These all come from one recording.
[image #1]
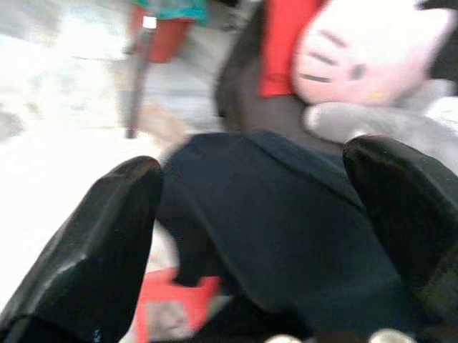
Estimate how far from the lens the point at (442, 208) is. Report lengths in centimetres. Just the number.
6.3
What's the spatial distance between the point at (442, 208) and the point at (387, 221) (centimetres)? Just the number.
2.0
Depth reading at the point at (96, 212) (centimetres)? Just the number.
6.4
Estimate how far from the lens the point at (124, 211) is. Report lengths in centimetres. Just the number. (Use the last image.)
6.7
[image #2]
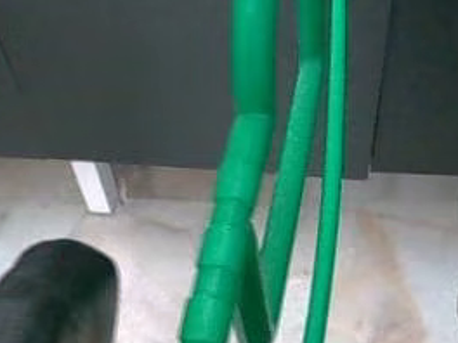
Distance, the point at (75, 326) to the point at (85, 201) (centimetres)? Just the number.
99.7
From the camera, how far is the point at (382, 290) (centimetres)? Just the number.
90.2
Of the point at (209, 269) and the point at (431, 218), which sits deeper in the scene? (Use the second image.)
point at (431, 218)
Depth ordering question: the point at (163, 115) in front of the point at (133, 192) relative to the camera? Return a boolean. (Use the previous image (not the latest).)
False
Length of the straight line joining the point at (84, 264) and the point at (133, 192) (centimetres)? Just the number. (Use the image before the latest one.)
2.1
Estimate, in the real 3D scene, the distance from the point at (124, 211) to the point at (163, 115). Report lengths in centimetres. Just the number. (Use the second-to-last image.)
89.4
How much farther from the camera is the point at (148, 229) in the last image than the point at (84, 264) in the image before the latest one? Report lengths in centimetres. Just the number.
94.8
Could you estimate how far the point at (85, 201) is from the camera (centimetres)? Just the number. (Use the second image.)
105.2
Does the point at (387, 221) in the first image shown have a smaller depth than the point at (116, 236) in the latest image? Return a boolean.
True
